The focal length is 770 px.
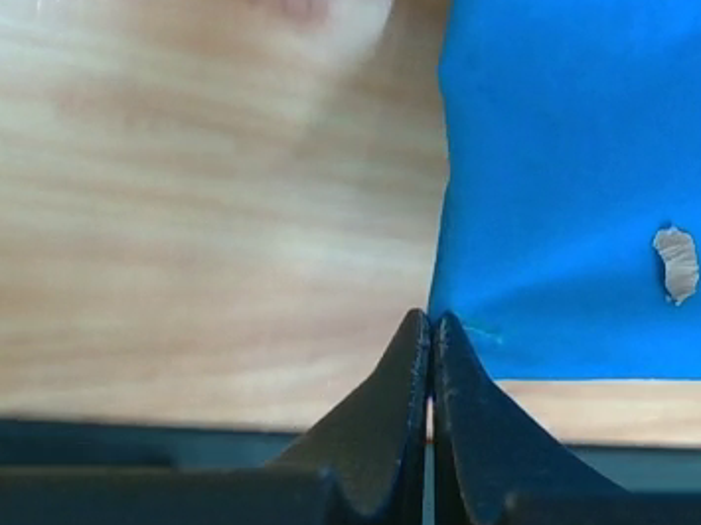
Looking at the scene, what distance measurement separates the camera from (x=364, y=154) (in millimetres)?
183

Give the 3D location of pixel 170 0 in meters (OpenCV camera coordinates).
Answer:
(-0.036, -0.053, 0.158)

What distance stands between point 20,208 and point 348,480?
0.126 meters

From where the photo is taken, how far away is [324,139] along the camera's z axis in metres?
0.179

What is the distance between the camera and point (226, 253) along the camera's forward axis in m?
0.189

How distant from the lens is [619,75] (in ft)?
0.560

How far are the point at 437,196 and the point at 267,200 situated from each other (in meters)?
0.042

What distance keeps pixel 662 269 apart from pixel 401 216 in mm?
67

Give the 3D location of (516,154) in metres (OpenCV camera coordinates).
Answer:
(0.038, -0.024, 0.172)

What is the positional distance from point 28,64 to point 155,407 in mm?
92

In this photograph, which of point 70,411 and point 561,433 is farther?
point 561,433

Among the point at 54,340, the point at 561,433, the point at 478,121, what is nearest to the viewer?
the point at 478,121

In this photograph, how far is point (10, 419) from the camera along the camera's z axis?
0.656 ft

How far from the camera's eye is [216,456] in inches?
8.58

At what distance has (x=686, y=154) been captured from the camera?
180mm

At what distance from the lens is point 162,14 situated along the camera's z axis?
159mm

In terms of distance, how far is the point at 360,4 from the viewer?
0.165m

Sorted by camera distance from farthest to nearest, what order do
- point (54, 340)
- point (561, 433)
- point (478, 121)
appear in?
point (561, 433) > point (54, 340) > point (478, 121)

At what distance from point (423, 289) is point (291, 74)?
0.224 ft

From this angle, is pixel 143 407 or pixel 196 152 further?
pixel 143 407

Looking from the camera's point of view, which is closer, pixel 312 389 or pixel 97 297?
pixel 97 297

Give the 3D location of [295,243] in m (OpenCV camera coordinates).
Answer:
(-0.013, -0.005, 0.191)

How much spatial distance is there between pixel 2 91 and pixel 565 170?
121 mm
